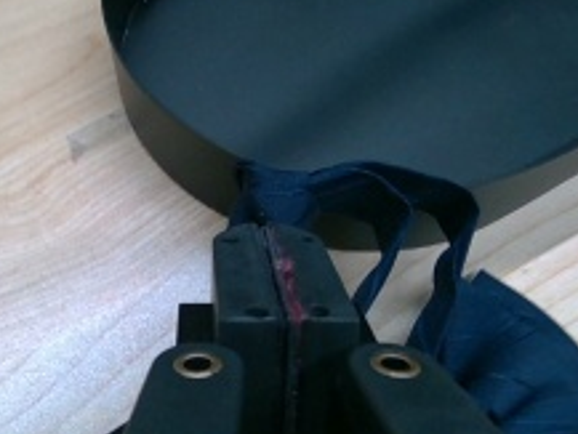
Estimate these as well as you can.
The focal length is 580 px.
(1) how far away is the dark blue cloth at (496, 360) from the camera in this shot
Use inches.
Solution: roughly 5.0 inches
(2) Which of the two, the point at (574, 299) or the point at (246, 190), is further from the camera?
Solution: the point at (574, 299)
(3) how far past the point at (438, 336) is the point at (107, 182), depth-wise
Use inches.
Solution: roughly 1.5 inches
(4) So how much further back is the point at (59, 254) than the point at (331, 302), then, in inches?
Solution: roughly 2.6 inches
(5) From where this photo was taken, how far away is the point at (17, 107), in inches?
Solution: roughly 7.0 inches
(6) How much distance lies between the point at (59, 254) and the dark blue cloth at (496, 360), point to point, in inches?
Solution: roughly 4.4 inches
